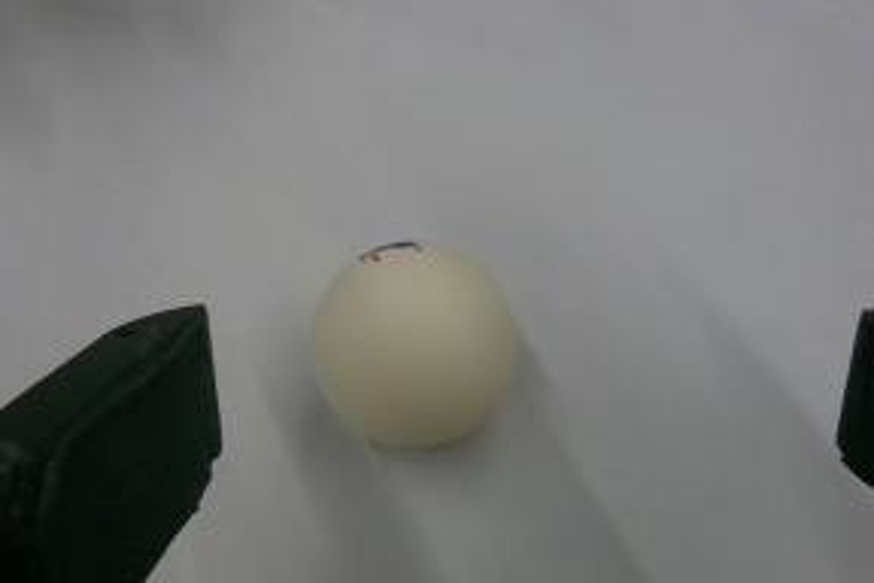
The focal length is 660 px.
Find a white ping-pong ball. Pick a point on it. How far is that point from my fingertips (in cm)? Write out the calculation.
Where the fingertips would meet: at (524, 329), depth: about 11.2 cm
White ping-pong ball: at (417, 344), depth: about 11.3 cm
Ahead = object depth - fingertip depth = 11.3 - 11.2 = 0.1 cm
Right of the fingertips: about -1.8 cm
Down from the fingertips: about 0.3 cm
Total distance = sqrt(ahead^2 + right^2 + down^2) = sqrt(0.1^2 + (-1.8)^2 + 0.3^2) = 1.8 cm
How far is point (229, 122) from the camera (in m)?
0.181
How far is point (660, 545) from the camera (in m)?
0.131
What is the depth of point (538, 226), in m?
0.169
